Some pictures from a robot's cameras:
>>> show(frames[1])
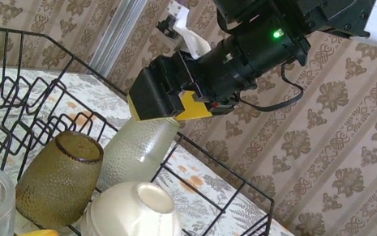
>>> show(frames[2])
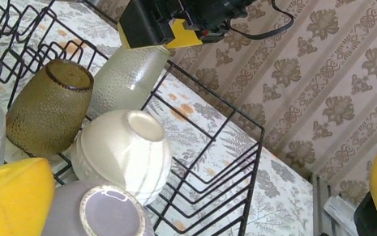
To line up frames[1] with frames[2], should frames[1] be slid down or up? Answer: Up.
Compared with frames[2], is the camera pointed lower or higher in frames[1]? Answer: Higher.
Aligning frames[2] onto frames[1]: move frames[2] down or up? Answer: Down.
